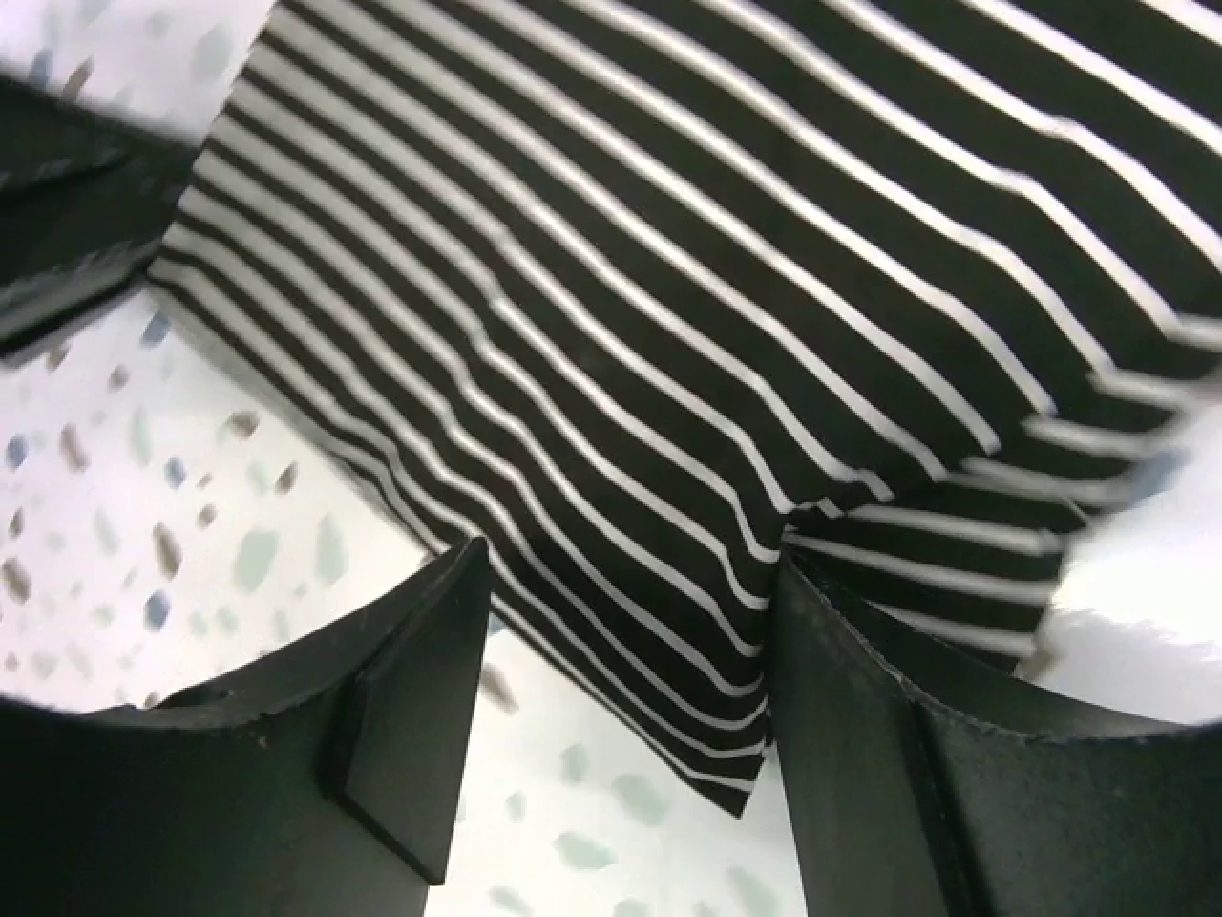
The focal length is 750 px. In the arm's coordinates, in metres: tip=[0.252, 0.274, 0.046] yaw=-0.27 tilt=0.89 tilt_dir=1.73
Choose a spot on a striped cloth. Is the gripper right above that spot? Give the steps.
Striped cloth: pixel (646, 295)
Where the gripper would land: (639, 552)
Error right in the image ≈ 0.004 m
Error up in the image ≈ 0.052 m
Image right, in the arm's axes = (cos(yaw), sin(yaw)) = (cos(-0.27), sin(-0.27)) = (0.964, -0.267)
Image up, in the arm's axes = (-sin(yaw), cos(yaw)) = (0.267, 0.964)
Move = error right * image right + error up * image up = 0.004 * (0.964, -0.267) + 0.052 * (0.267, 0.964) = (0.018, 0.049) m
Target = tip + move = (0.252, 0.274) + (0.018, 0.049) = (0.270, 0.323) m
Distance to move = sqrt(0.018^2 + 0.049^2) = 0.052 m
Lined up (within 0.02 m)? 0.052 >= 0.02, so no
